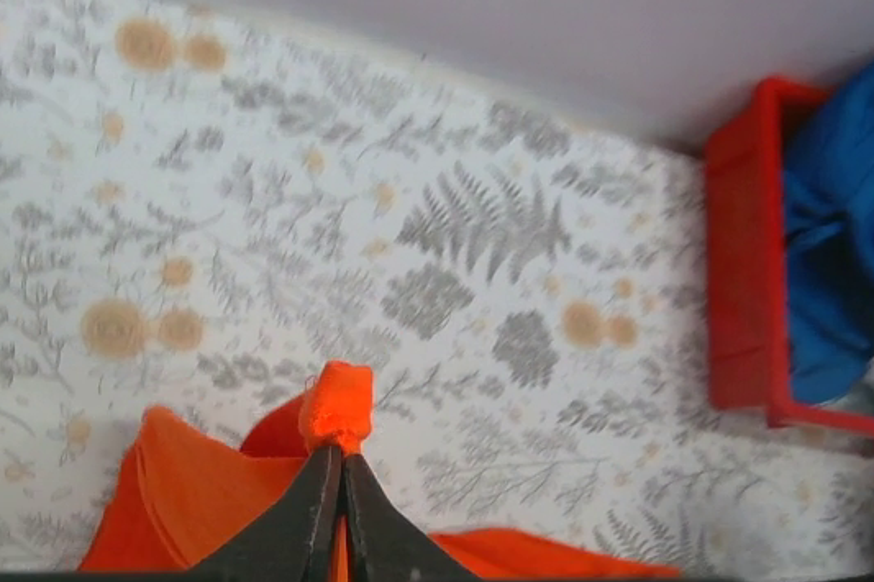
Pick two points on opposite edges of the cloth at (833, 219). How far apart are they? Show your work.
Actual span ~ 24.7 cm
Endpoints: (833, 95), (833, 399)
Apparent span = 399 - 95 = 304 px
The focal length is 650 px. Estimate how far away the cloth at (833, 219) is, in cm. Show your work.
Distance = focal length * actual span / apparent span = 650 * 24.7 / 304 = 52.8 cm
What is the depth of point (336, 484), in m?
0.120
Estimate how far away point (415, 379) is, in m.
0.465
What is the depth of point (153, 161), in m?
0.428
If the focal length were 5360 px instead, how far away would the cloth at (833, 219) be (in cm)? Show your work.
Distance = focal length * actual span / apparent span = 5360 * 24.7 / 304 = 435.5 cm
